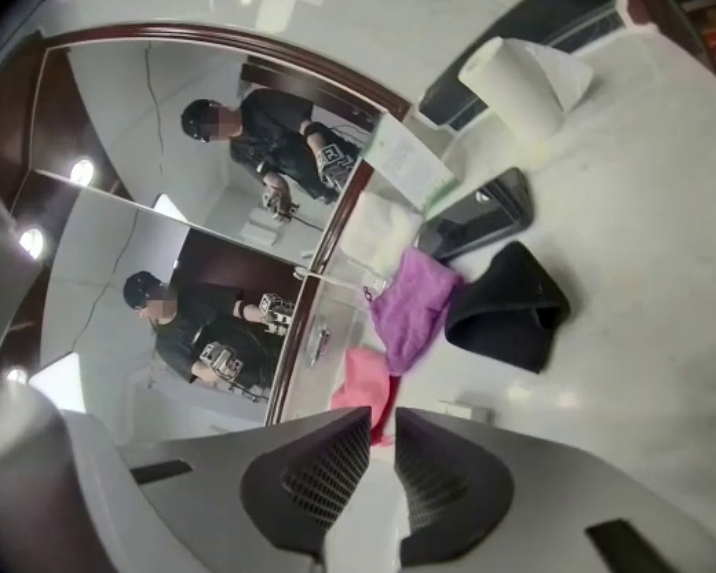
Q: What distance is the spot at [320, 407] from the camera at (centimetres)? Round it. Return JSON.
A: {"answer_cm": 44}
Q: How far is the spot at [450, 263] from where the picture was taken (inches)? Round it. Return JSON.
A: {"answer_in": 9}
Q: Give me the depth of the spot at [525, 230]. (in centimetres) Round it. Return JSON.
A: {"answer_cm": 15}
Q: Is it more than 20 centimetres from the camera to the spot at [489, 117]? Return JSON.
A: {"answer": true}
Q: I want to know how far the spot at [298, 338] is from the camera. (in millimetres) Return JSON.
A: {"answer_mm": 439}
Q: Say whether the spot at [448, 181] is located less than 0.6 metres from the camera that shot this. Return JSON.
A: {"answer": true}
